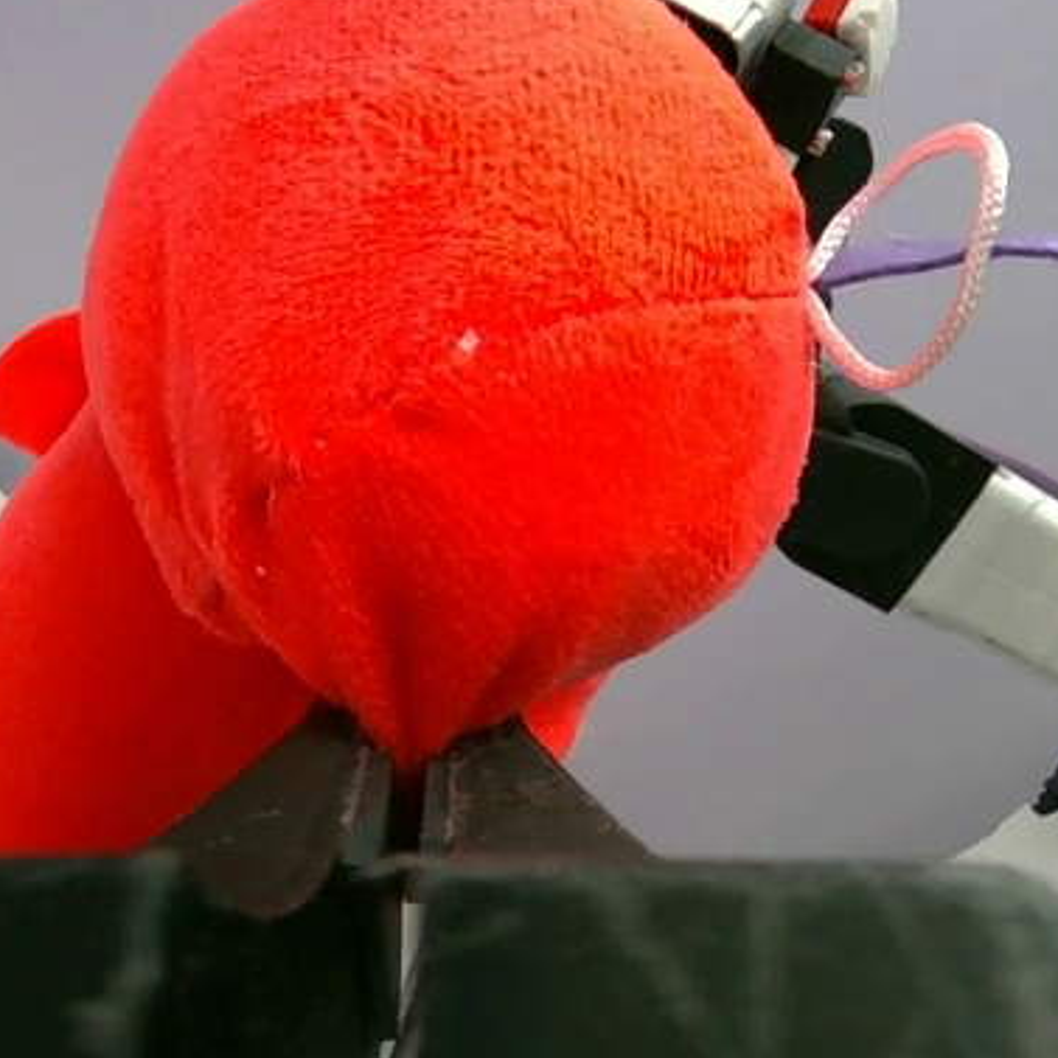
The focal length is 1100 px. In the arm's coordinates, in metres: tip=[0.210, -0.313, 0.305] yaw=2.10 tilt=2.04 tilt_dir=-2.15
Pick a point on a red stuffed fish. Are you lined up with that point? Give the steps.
Red stuffed fish: at (416, 411)
Going straight down, the gripper lands: below the picture
Offset right in the picture ≈ -0.024 m
Offset up in the picture ≈ -0.047 m (measured in the arm's xy plane; from this camera angle, the point appears above the landing spot)
Picture right, in the arm's axes = (cos(yaw), sin(yaw)) = (cos(2.10), sin(2.10)) = (-0.505, 0.863)
Picture up, in the arm's axes = (-sin(yaw), cos(yaw)) = (-0.863, -0.505)
Move = offset right * picture right + offset up * picture up = -0.024 * (-0.505, 0.863) + (-0.047) * (-0.863, -0.505) = (0.053, 0.003) m
Target = tip + move = (0.210, -0.313) + (0.053, 0.003) = (0.263, -0.310) m
Length of the move = sqrt(0.053^2 + 0.003^2) = 0.053 m
Lined up (within 0.02 m)? 0.053 >= 0.02, so no
